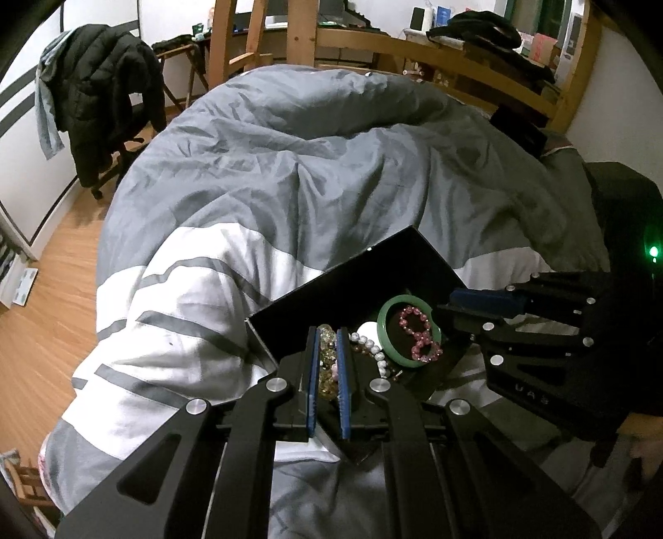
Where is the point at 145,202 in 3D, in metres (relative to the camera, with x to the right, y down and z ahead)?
(-0.204, -0.081, 0.223)

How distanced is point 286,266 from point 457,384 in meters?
0.195

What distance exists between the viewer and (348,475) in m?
0.152

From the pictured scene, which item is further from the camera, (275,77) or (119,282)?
(275,77)

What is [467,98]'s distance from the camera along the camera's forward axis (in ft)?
2.215

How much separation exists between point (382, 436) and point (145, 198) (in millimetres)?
309

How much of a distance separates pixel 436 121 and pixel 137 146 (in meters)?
1.650

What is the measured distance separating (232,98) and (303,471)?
513 mm

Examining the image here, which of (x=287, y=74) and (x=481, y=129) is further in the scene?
(x=481, y=129)

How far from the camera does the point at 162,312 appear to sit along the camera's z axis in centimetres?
13.4

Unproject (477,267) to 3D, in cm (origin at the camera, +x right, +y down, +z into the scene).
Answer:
(16.8, -0.9, 25.5)

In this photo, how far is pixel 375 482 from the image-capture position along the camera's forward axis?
146 millimetres

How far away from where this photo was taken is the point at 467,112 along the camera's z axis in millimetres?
420

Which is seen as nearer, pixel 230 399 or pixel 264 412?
pixel 264 412

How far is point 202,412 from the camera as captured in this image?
0.199 ft

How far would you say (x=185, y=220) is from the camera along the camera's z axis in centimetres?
21.3

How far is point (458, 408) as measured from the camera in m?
0.063
